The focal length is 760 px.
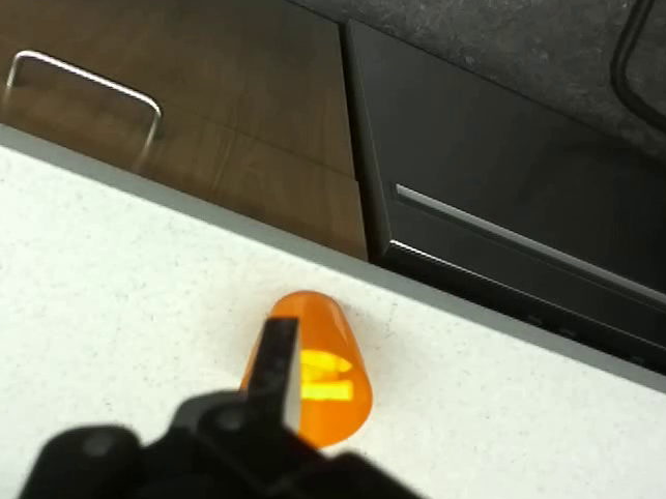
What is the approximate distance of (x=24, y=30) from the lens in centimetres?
63.6

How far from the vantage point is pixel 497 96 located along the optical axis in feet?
3.799

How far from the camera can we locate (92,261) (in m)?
0.482

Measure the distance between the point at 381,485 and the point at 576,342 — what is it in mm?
535

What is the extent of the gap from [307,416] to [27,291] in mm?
196

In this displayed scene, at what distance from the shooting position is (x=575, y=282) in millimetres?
651

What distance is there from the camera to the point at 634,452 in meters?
0.577

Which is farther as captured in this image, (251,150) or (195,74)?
(195,74)

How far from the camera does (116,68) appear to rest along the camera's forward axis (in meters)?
0.651

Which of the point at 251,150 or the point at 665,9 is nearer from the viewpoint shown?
the point at 251,150

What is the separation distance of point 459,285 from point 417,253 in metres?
0.042

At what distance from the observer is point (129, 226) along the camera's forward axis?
47.3 cm

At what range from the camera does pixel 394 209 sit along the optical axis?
60.5 cm

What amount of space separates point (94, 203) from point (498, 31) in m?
1.034

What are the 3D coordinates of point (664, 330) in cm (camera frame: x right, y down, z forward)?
(28.3, 6.9, 64.3)

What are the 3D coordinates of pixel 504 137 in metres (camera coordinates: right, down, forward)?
(0.222, -0.145, 0.974)

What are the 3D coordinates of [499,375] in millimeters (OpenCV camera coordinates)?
(118, 89, 536)

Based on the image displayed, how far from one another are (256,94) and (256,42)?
0.182 meters

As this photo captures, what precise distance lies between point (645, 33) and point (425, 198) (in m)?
0.902

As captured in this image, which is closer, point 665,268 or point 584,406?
point 584,406

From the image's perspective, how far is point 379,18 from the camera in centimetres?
130.7

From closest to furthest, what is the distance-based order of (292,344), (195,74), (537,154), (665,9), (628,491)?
(292,344)
(628,491)
(195,74)
(537,154)
(665,9)

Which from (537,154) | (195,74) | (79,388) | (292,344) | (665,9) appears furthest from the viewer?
(665,9)
